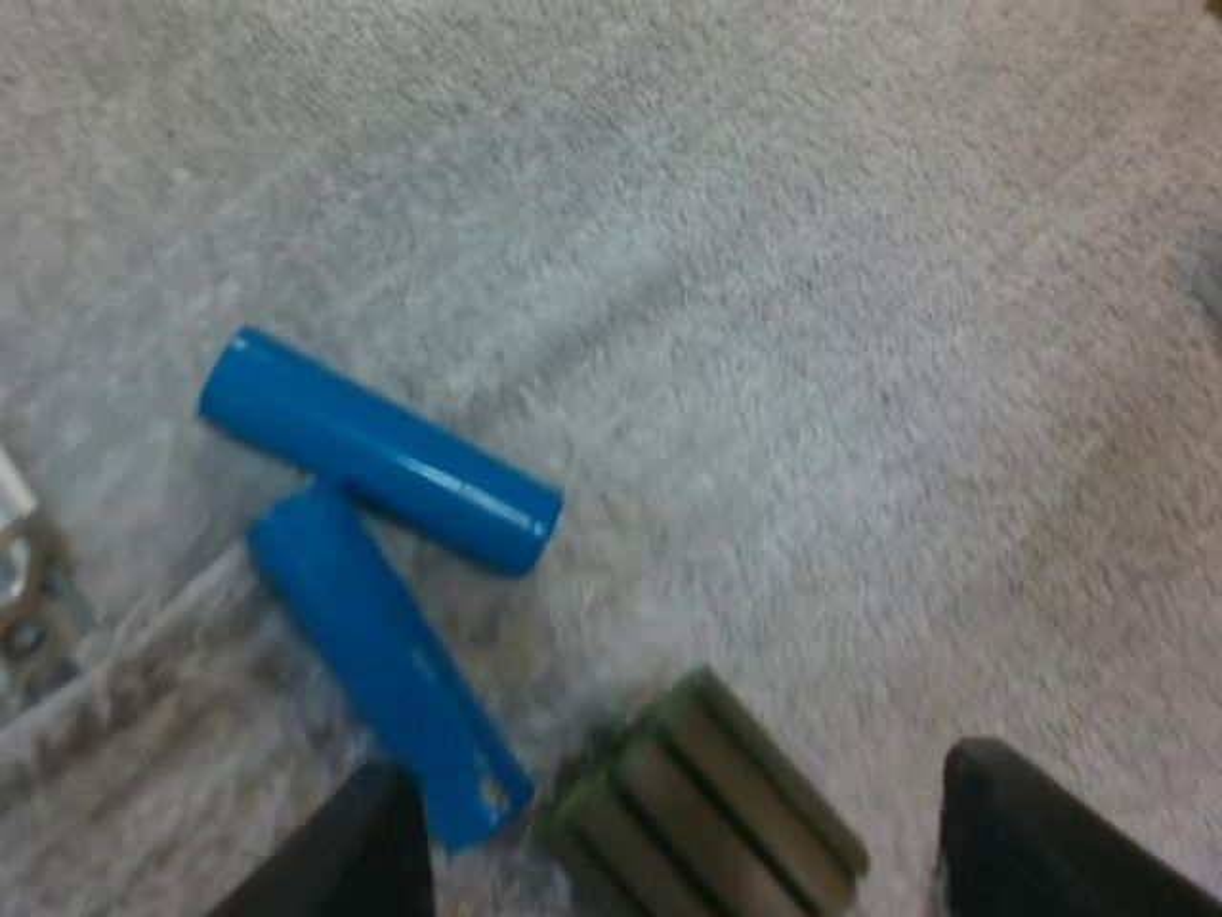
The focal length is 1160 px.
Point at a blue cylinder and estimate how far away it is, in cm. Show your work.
Location: (270, 392)
Endpoints: (216, 366), (544, 543)
Apparent size = √((544 - 216)² + (543 - 366)²) = 373 px
Physical size ≈ 6.4 cm
Depth = focal length · physical size / apparent size = 1160 · 6.4 / 373 = 19.9 cm
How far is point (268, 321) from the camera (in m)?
0.223
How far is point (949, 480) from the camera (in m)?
0.257
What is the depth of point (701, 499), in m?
0.237
